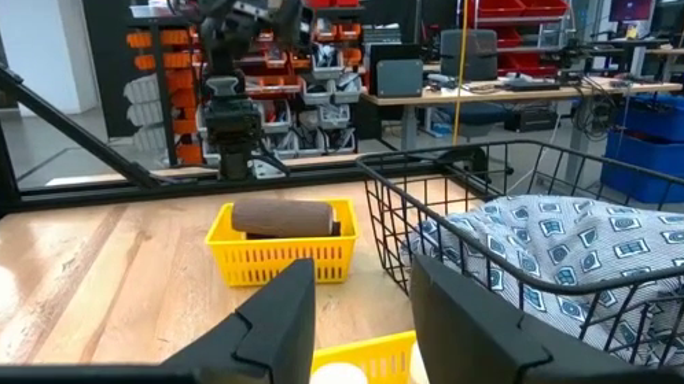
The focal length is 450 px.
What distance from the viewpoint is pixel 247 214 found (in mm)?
485

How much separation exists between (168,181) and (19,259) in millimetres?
255

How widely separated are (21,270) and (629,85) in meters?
2.906

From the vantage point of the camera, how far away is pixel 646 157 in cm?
272.8

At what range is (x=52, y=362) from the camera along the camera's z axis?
0.346 metres

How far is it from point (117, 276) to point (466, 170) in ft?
1.873

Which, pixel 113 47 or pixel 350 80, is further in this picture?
pixel 113 47

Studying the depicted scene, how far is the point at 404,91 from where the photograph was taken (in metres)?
2.166

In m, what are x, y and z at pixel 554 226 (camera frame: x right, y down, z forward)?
(0.176, 0.029, 0.378)

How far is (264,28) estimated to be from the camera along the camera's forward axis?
0.575 meters

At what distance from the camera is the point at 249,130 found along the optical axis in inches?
27.93

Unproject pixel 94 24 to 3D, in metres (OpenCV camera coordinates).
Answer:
(-1.995, -1.354, 3.471)

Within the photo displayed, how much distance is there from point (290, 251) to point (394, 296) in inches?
4.37

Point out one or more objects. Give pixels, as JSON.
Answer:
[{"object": "bottle tray", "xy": [357, 360]}]

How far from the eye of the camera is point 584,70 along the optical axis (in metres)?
3.064

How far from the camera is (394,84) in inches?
84.58

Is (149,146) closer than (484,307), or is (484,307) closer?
(484,307)

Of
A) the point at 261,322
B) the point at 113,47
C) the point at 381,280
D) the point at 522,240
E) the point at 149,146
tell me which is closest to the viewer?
the point at 261,322
